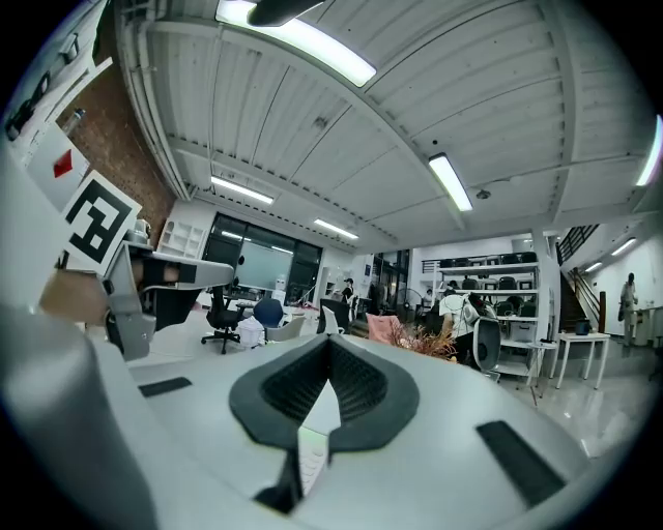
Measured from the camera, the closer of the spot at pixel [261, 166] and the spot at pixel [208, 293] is the spot at pixel [261, 166].
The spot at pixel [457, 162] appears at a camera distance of 4.7 feet.
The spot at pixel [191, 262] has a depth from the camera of 0.4 feet.
